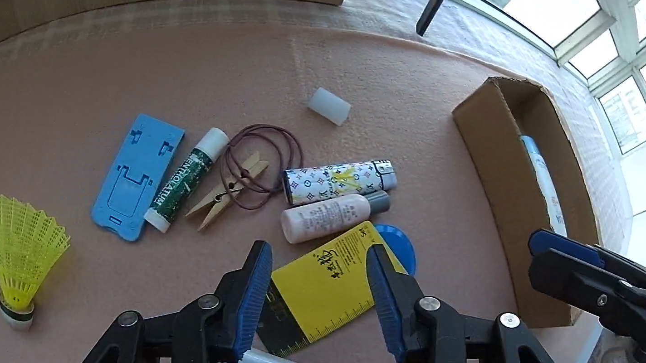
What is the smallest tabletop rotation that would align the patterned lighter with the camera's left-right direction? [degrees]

16

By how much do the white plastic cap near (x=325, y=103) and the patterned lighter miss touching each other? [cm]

3.5

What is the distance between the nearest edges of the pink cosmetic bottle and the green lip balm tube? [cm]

5.0

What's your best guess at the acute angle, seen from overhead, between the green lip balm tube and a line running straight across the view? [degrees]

63

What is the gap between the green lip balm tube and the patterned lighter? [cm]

4.0

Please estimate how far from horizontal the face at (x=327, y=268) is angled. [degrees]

12

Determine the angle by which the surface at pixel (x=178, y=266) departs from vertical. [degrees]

90

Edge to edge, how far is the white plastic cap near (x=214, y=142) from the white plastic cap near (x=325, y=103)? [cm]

6.8

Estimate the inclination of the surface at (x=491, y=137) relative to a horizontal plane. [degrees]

86

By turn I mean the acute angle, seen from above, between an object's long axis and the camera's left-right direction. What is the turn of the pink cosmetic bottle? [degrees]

18

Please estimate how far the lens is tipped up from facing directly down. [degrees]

29

